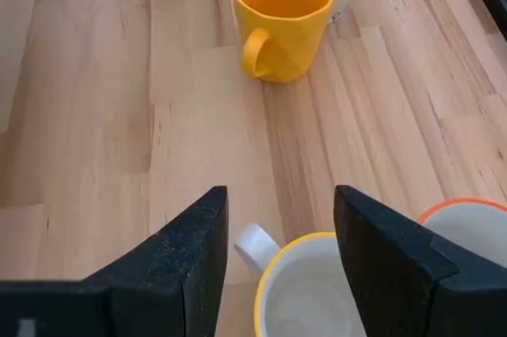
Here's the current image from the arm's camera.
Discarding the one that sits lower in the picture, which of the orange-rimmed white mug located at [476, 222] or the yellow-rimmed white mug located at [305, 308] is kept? the orange-rimmed white mug
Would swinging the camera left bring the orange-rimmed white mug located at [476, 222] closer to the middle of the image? no
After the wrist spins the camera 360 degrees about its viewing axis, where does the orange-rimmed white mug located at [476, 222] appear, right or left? right
